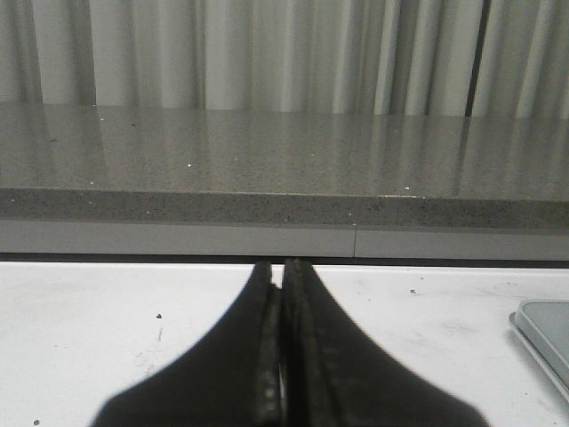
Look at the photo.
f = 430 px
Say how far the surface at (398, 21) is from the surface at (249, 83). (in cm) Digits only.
38.8
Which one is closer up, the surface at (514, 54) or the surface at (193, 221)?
surface at (193, 221)
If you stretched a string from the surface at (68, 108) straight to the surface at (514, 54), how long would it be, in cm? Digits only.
109.3
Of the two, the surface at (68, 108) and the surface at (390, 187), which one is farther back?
surface at (68, 108)
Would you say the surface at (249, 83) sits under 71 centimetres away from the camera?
no
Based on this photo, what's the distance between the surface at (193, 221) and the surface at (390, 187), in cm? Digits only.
25.3
